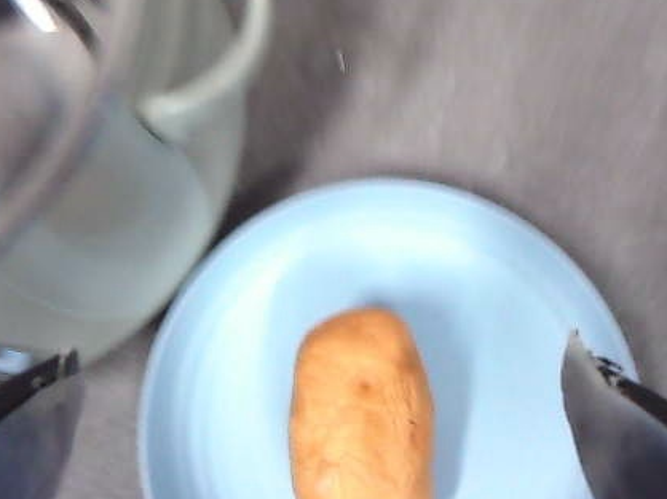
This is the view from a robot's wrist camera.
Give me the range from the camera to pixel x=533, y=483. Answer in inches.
11.7 in.
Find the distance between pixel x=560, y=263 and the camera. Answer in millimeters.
295 mm.
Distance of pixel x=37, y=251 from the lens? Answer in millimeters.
226 mm.
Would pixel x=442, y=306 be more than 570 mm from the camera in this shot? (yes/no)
No.
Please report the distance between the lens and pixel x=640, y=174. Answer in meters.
0.324 m.
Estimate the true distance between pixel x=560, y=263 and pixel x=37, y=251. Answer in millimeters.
198 mm.
